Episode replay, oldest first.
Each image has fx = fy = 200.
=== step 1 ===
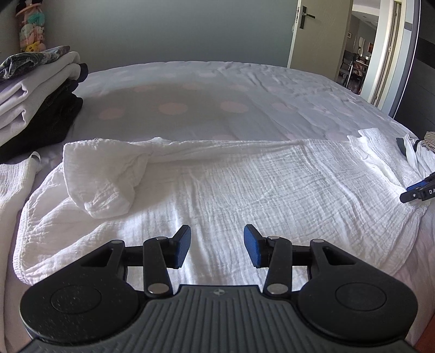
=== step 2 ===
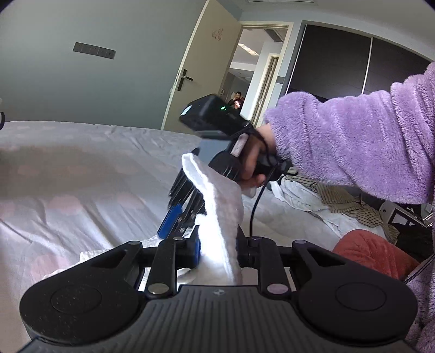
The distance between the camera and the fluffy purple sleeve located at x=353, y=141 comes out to 226mm.
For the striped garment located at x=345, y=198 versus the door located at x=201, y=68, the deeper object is the door.
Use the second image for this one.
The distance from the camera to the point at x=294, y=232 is 537mm.
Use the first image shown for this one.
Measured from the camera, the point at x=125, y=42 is 1283mm away.
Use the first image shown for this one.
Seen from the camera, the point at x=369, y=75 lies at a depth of 2198mm.
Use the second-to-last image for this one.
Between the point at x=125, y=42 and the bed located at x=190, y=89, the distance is 1355mm.
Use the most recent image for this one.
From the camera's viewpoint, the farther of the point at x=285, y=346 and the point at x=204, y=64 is the point at x=204, y=64.
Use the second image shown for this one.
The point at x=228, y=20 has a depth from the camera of 2022mm.
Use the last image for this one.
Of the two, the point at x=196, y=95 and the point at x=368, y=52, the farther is the point at x=196, y=95.
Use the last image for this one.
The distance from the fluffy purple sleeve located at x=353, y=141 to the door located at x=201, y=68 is 2298mm.
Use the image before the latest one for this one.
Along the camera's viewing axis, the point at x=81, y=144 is 193mm out.
